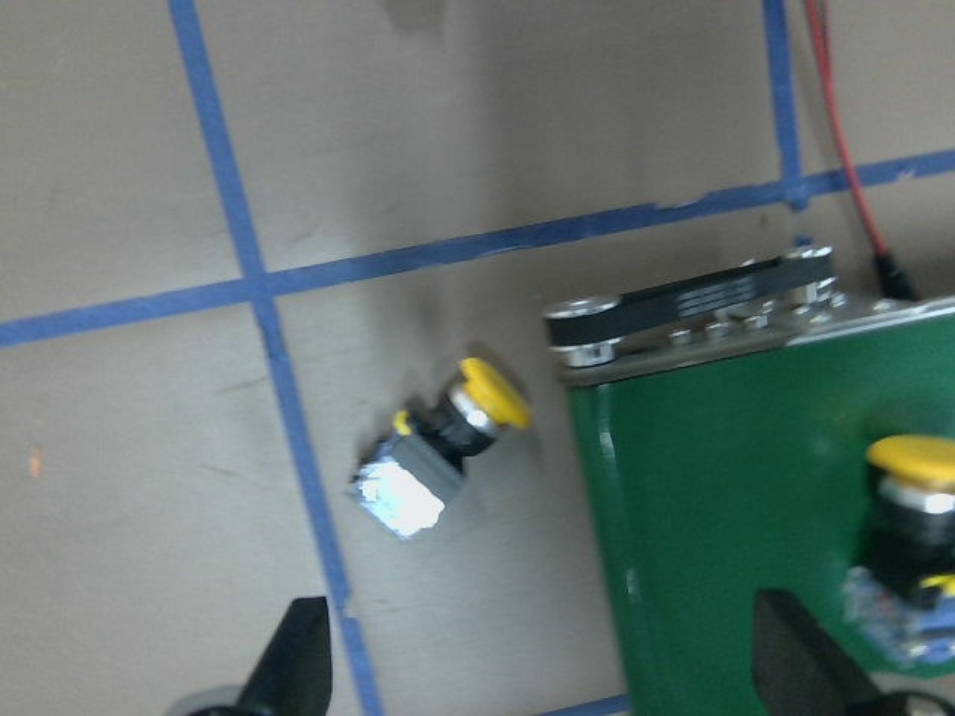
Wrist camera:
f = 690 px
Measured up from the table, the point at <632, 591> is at 7.2 cm.
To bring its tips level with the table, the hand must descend 15.8 cm.
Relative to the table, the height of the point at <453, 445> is 2.7 cm.
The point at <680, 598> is 7.3 cm above the table.
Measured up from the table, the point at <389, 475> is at 2.7 cm.
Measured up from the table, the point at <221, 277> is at 0.0 cm.
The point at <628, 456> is 7.2 cm above the table.
